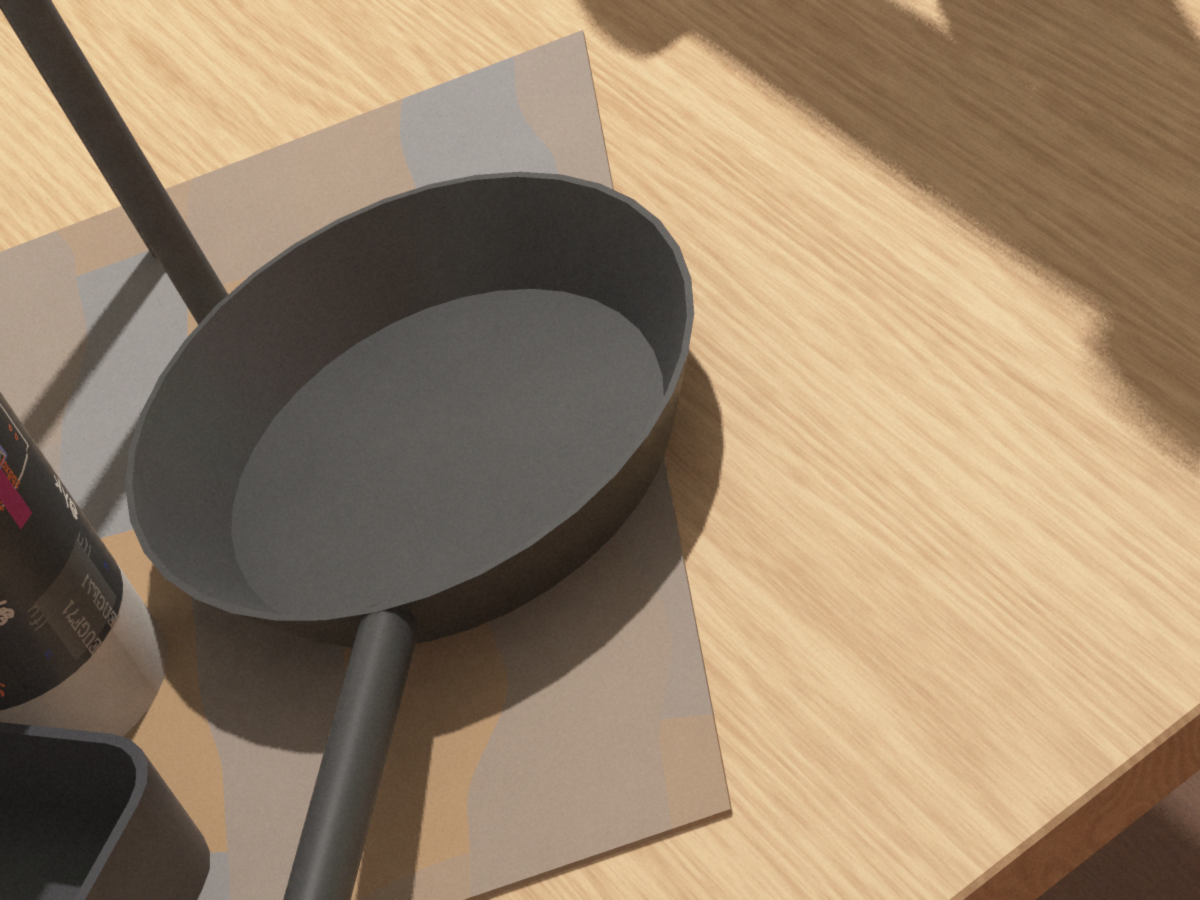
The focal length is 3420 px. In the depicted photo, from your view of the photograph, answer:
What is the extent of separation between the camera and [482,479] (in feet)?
4.398

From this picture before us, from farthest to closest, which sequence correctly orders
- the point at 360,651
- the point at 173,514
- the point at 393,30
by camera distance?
the point at 393,30
the point at 173,514
the point at 360,651

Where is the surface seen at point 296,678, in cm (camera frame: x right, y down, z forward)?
(-11.6, 8.7, 130.6)

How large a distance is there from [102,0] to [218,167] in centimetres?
18.3

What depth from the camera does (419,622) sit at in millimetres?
1269

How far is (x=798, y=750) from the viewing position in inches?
46.91

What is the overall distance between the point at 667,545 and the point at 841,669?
0.103 m

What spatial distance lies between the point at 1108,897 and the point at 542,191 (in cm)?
88.6

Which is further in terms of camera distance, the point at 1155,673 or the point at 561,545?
the point at 561,545

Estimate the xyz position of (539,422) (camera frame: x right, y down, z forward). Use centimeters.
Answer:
(-2.4, -1.1, 135.2)

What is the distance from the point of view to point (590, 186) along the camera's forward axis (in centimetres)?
137.6

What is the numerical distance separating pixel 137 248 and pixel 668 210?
10.39 inches

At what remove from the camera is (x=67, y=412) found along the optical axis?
1.475 meters

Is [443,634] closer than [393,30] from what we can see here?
Yes

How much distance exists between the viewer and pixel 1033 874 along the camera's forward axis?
3.725 feet

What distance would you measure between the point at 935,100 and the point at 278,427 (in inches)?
11.93

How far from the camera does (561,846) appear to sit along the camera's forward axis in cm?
119.7

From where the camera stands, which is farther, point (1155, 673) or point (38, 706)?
point (38, 706)

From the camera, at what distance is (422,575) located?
1.314 metres

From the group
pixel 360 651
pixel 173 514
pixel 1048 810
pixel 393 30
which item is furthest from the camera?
pixel 393 30

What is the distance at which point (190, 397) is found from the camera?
4.578 ft

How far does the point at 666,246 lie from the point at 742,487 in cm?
10.6

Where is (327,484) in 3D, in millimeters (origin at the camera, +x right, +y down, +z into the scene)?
(-109, 14, 1372)
